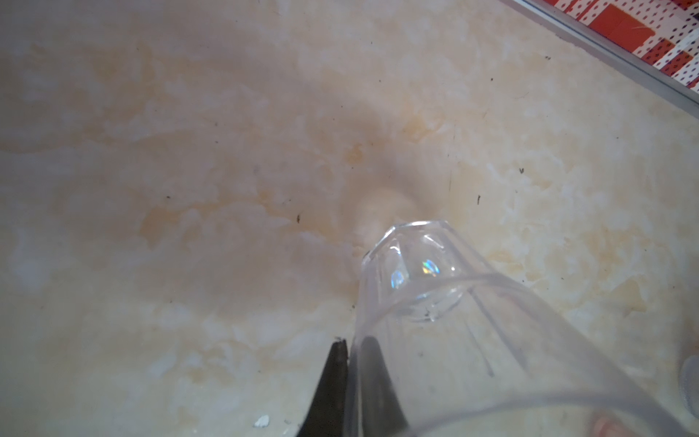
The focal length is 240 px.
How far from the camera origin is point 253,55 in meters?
0.150

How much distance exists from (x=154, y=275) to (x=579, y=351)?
293 mm

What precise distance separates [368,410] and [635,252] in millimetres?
293

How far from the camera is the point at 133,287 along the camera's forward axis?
0.399 ft

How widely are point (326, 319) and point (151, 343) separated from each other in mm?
87

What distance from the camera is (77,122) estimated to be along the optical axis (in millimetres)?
123

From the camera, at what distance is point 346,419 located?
0.070 m

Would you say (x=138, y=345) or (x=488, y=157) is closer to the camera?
(x=138, y=345)

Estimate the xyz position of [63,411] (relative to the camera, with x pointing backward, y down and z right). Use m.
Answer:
(-0.110, 0.082, -0.130)

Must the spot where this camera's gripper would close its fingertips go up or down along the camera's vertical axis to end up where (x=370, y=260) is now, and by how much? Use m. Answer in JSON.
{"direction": "up", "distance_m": 0.024}

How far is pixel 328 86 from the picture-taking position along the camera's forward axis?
160 mm

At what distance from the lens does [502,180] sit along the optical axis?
189 millimetres

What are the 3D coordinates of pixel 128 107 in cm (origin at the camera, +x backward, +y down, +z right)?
(-13.0, -5.3, -11.9)

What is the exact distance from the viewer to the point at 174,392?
0.122 meters

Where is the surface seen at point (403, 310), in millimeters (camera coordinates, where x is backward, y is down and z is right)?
(-157, 57, 32)

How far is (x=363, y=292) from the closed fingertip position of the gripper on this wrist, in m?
0.057

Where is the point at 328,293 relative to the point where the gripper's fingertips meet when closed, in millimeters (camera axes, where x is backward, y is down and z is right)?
(-51, -7, -15)

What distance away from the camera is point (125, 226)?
0.124m

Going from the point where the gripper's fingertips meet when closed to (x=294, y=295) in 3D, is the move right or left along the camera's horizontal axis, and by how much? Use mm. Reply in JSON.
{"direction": "left", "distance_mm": 34}

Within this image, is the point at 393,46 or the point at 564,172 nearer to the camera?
the point at 393,46

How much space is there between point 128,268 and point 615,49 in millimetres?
473

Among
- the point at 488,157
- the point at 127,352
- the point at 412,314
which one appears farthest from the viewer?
the point at 488,157

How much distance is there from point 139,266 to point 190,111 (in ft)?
0.268

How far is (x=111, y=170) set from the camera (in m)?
0.125

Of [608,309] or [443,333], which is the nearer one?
[443,333]

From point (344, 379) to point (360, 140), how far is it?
12.8 cm

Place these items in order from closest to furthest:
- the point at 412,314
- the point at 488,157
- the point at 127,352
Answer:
the point at 127,352
the point at 412,314
the point at 488,157
